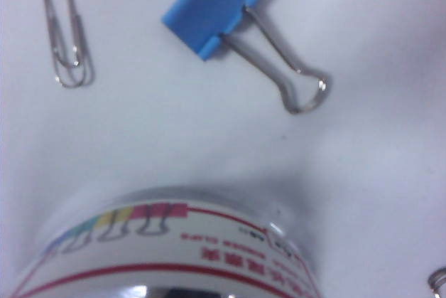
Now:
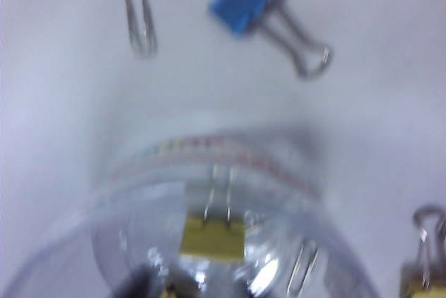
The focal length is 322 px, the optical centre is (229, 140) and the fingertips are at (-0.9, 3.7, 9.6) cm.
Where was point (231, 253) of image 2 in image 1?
out of view
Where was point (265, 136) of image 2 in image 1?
[245, 190]
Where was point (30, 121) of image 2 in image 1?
out of view
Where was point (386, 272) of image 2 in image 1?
out of view
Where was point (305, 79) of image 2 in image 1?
[295, 115]
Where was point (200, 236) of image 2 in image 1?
out of view
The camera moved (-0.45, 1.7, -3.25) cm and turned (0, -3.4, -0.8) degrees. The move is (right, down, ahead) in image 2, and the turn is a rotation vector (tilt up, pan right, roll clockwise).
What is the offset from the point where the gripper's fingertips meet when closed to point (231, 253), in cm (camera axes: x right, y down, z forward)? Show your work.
In image 1: out of view, so can't triangulate
Estimated depth ≈ 12.6 cm
Right of the camera = (x − centre x) × depth ÷ focal length = (231 − 229) × 12.6 ÷ 322 = 0.1 cm
Down from the camera = (y − centre y) × depth ÷ focal length = (253 − 140) × 12.6 ÷ 322 = 4.4 cm
Offset = (right, down, depth) − fingertips = (0.1, 4.4, 12.6) − (-0.9, 3.7, 9.6) = (1.0, 0.7, 3.0) cm
Between the fingers? no
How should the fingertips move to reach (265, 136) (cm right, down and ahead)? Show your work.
In image 1: (245, 190)
Lens distortion: small
Without the rotation = (245, 190) rotated by (0, 3.4, 0.8) degrees = (264, 191)
Disparity in y = 191 − 136 = 55 px
Pixels from centre = 191 − 140 = 51 px
Depth = (focal length × move down − pixels from centre × move ahead) ÷ disparity = (322 × 1.7 − 51 × (-3.25)) ÷ 55 = (547.4 − (-165.75)) ÷ 55 = 713.15 ÷ 55 = 13.0 cm
Right of the camera = (x − centre x) × depth ÷ focal length = (265 − 229) × 13.0 ÷ 322 = 1.5 cm
Down from the camera = (y − centre y) × depth ÷ focal length = (136 − 140) × 13.0 ÷ 322 = -0.2 cm
Offset = (right, down, depth) − fingertips = (1.5, -0.2, 13.0) − (-0.9, 3.7, 9.6) = (2.4, -3.9, 3.4) cm
Between the fingers? no
